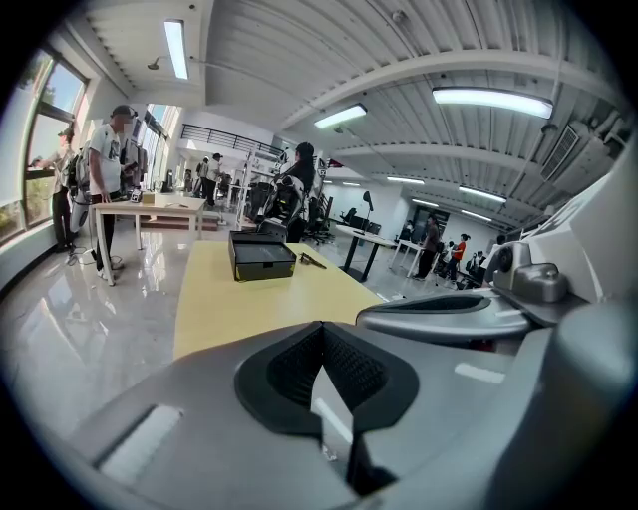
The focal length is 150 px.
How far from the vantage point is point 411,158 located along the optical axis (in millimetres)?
15347

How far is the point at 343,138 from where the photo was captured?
50.588 feet

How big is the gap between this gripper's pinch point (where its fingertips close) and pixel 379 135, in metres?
18.677

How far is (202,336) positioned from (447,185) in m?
27.023

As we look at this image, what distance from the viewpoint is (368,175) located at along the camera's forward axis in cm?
2344.5

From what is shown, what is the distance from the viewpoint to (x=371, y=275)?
1360.3 centimetres

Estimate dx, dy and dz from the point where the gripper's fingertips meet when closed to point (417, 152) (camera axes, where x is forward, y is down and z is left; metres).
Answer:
(12.296, -10.160, -9.430)

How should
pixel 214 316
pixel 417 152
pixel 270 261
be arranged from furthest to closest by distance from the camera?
pixel 417 152
pixel 270 261
pixel 214 316

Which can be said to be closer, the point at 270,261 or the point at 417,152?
the point at 270,261

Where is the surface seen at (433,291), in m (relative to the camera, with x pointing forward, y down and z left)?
(13.833, 4.309, -11.548)

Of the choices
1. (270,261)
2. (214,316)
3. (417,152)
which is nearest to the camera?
(214,316)

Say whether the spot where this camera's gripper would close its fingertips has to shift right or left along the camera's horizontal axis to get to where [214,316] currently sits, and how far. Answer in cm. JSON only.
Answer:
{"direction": "left", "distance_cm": 118.9}

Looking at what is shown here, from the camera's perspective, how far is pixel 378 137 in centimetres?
1348.5

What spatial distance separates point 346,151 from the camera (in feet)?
58.699

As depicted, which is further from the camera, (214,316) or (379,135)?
(379,135)

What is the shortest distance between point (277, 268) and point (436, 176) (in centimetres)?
2511.5

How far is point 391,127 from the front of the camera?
11.005m

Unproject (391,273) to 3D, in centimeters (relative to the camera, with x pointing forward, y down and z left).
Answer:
(1563.0, 243.9, -724.6)

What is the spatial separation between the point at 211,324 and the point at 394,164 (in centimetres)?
2448.3

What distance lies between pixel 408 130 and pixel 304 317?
16.705m

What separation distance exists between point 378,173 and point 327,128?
42.198 ft

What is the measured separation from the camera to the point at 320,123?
432.22 inches

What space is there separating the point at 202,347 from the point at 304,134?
68.917 feet

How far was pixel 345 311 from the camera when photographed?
206.6 centimetres

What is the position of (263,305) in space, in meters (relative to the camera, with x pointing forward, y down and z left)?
(1.743, 0.676, 0.764)
